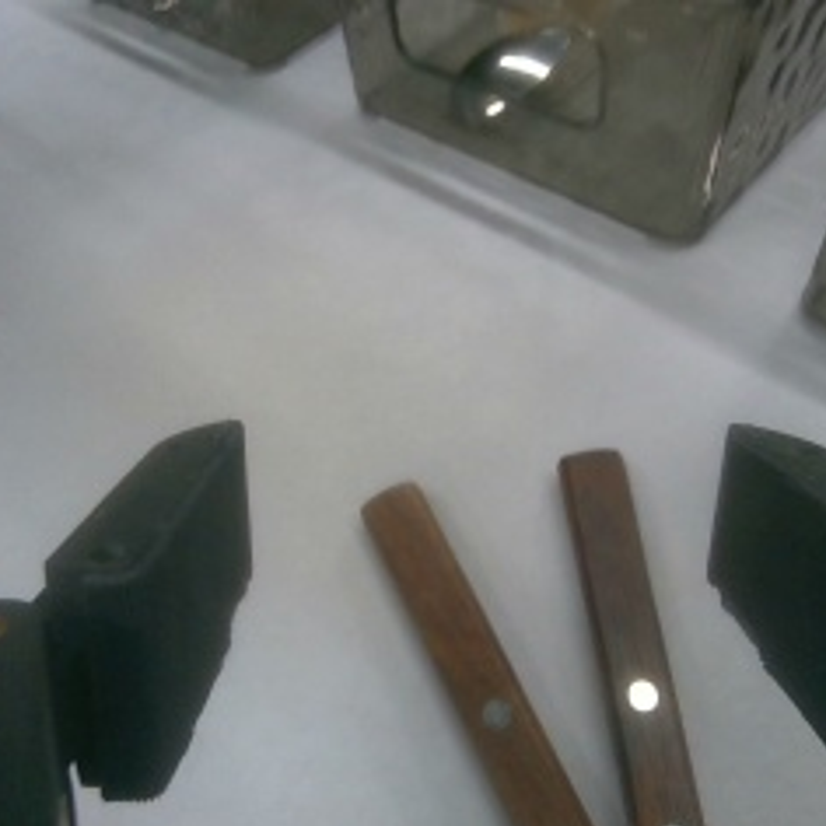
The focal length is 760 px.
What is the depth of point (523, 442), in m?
0.20
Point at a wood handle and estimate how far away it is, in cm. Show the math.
Position in the image: (502, 726)
Edge pixels: (446, 686), (502, 658)
Span in pixels = sqrt((502 - 446)^2 + (686 - 658)^2) = 63 px
Actual span: about 1.3 cm
Distance from the camera = focal length * actual span / span in pixels = 760 * 1.3 / 63 = 15.7 cm
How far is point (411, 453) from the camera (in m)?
0.21
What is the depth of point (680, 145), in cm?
21.1
